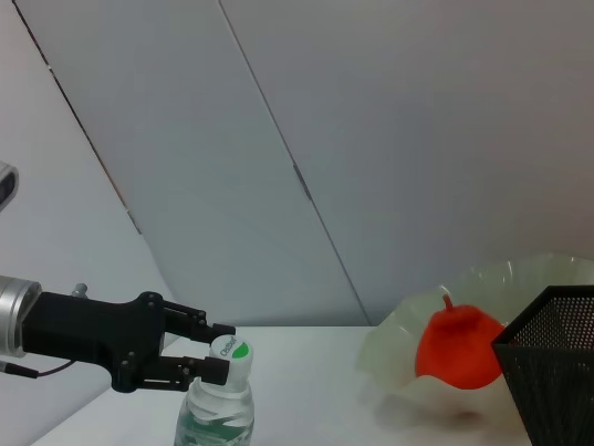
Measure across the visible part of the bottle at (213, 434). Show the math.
Actual span ≈ 5.5 cm
Endpoints: (177, 426), (249, 442)
Span in pixels = √((249 - 177)² + (442 - 426)²) = 74 px
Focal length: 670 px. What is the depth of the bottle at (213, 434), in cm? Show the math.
Depth = focal length · actual span / span in pixels = 670 · 5.5 / 74 = 49.8 cm
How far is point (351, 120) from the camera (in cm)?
69.6
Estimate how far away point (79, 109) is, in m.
1.043
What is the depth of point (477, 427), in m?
0.532
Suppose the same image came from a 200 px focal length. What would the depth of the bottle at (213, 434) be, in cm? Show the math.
Depth = focal length · actual span / span in pixels = 200 · 5.5 / 74 = 14.9 cm
